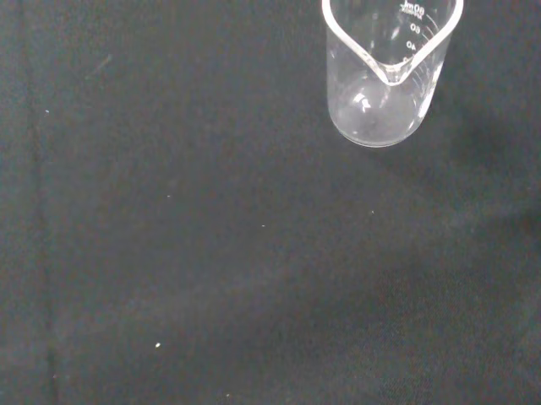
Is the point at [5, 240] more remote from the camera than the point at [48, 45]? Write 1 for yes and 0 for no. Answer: 0
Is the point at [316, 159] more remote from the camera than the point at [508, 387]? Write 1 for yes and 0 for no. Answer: 1
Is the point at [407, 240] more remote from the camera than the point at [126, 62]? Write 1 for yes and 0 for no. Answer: 0
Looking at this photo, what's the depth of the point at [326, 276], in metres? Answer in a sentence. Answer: It's about 0.238 m away.
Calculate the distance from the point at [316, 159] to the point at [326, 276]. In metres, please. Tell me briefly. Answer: Somewhere around 0.061 m.
